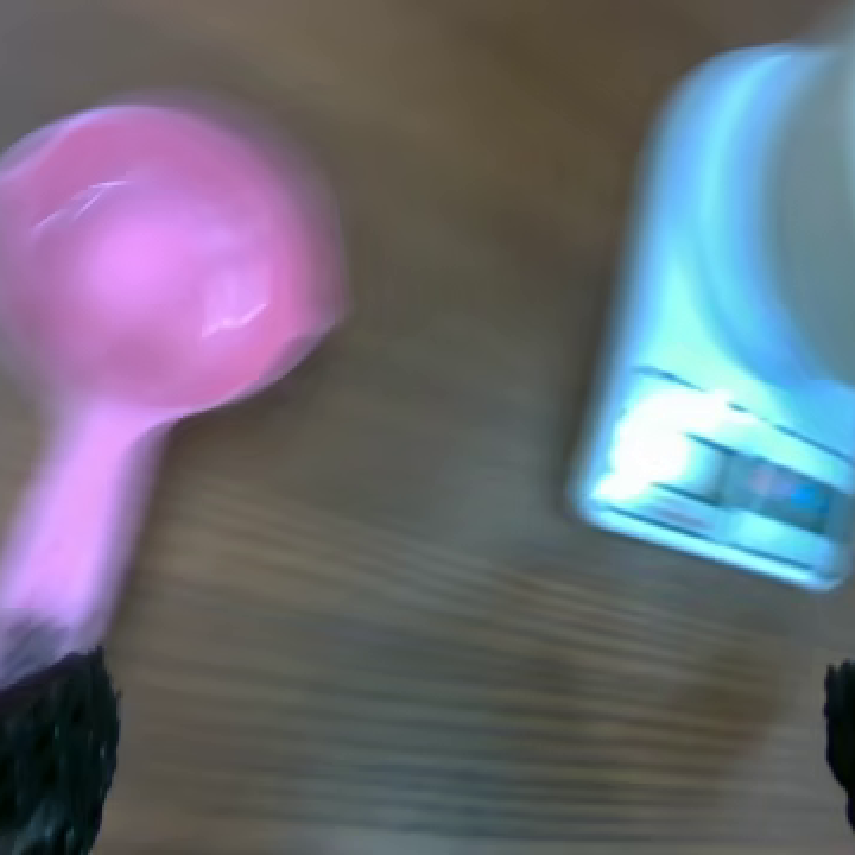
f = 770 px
**Left of the end effector or right of it, where's the scoop at pixel (146, 250)?**
Left

**Before grasping, in my camera's picture, do I need to go up or down to point straight at the scoop at pixel (146, 250)?**
Up

**What's the depth to the scoop at pixel (146, 250)?**
204 mm

